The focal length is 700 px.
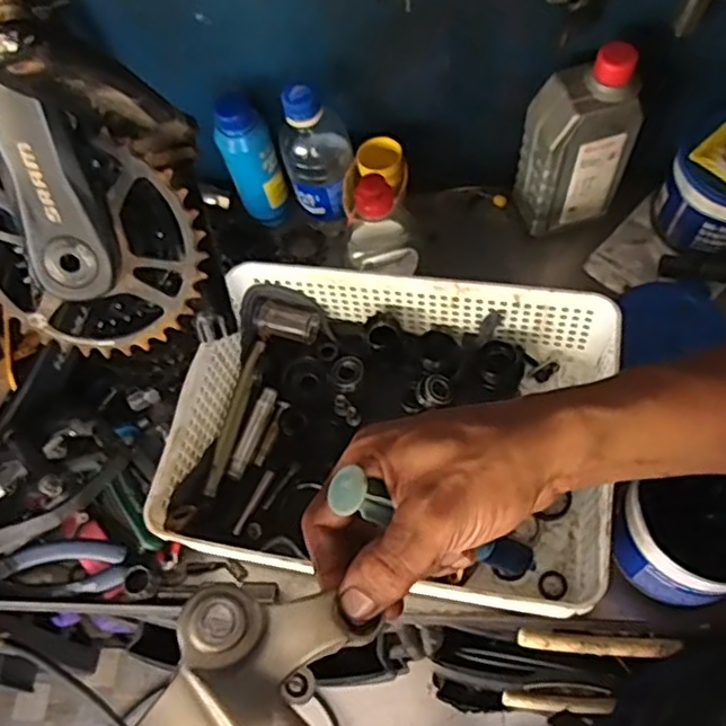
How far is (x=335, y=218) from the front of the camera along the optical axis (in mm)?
664

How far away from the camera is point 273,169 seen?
646mm

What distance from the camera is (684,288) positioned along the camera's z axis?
62.1cm

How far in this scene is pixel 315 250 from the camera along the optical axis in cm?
70.2

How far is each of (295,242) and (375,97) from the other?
0.528 ft

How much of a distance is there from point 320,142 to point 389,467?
1.418 ft

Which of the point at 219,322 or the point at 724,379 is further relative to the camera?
the point at 219,322

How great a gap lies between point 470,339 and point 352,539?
0.335m

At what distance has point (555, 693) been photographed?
0.772m

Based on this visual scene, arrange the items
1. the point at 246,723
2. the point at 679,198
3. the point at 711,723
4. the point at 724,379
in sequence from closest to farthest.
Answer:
the point at 246,723, the point at 724,379, the point at 711,723, the point at 679,198

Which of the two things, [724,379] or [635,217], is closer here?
[724,379]

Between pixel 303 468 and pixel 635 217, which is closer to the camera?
pixel 303 468

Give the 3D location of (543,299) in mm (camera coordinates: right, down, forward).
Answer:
(146, -51, 567)

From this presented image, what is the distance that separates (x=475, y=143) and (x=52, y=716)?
1.288m

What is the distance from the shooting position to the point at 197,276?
1.347ft

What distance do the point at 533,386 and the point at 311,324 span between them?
0.671 ft

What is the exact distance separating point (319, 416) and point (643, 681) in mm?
344

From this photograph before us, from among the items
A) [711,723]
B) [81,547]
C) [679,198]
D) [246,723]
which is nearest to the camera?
[246,723]

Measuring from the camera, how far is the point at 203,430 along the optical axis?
1.905 ft

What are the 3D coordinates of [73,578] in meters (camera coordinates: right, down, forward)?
(-0.238, 0.178, 0.570)

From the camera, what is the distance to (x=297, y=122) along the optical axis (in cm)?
58.2

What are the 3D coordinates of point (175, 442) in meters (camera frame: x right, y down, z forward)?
(-0.148, 0.063, 0.547)

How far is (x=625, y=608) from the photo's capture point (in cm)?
52.2
